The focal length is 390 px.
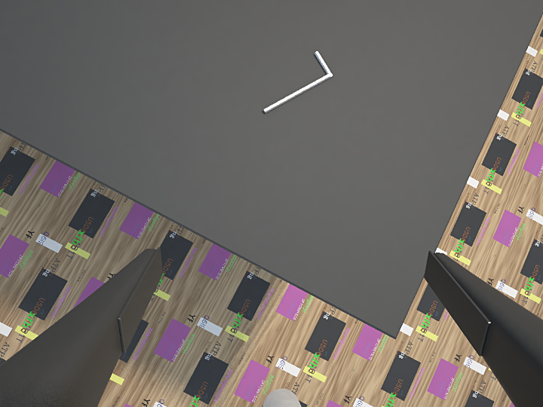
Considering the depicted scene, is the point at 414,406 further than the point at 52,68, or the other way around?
the point at 414,406

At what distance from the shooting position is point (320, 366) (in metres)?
0.97

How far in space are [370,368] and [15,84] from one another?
94.8 cm

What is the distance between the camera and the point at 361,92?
38.1 centimetres

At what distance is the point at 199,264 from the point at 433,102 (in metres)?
0.72

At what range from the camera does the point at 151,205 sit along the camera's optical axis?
34.9 centimetres

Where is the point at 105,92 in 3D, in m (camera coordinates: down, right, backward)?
(-0.100, -0.150, -0.356)

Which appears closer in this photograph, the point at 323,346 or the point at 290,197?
the point at 290,197

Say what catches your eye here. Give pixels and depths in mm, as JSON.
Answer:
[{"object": "hex key", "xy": [304, 88], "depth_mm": 372}]

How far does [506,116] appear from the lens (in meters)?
1.10

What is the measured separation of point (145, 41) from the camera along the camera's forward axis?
0.36m

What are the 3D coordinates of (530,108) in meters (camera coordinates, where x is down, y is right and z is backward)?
(-0.268, 0.729, -1.110)

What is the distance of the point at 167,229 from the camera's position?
0.97 m

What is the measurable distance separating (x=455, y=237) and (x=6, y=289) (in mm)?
1119

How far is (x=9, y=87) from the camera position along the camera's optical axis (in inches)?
13.71

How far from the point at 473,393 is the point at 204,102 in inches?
40.79

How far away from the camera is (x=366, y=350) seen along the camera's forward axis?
990 mm
